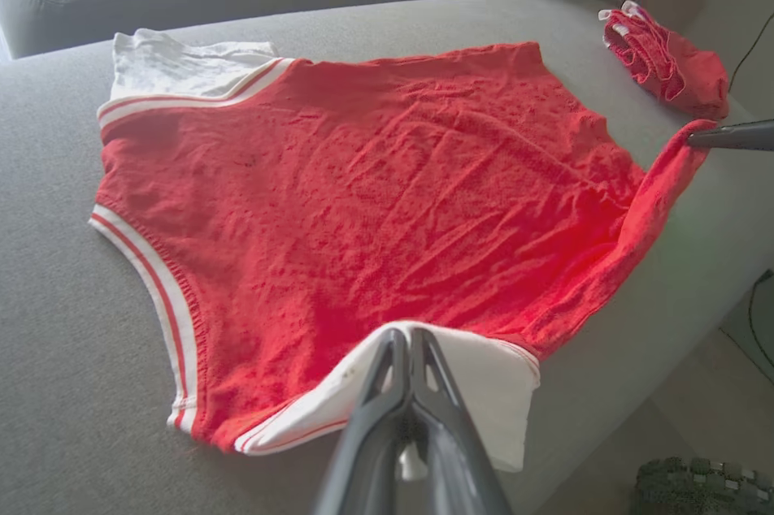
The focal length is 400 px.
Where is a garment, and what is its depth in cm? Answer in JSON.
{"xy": [340, 200], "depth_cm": 28.3}
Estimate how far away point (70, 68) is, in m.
0.30
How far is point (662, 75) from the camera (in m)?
0.46
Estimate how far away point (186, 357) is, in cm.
20.8
